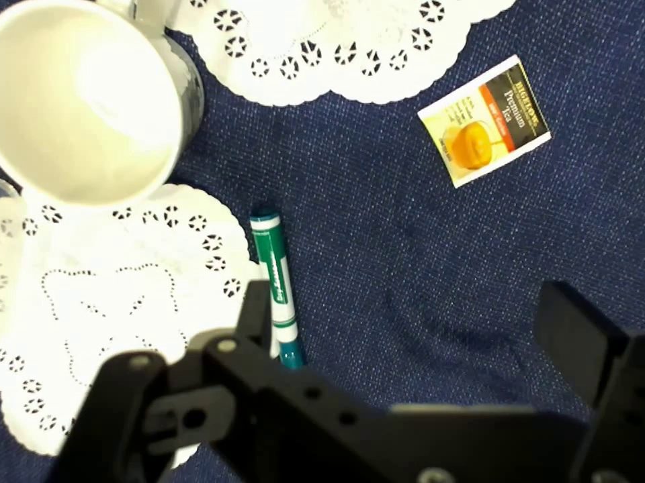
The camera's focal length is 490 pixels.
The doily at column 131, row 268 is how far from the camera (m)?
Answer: approximately 0.344 m
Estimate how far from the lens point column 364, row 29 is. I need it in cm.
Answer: approximately 28.3 cm
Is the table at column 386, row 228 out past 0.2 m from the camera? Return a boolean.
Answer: true
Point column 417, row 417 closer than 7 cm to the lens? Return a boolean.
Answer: false
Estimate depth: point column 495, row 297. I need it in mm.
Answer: approximately 353 mm
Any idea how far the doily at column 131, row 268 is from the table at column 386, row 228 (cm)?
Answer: approximately 18.0 cm
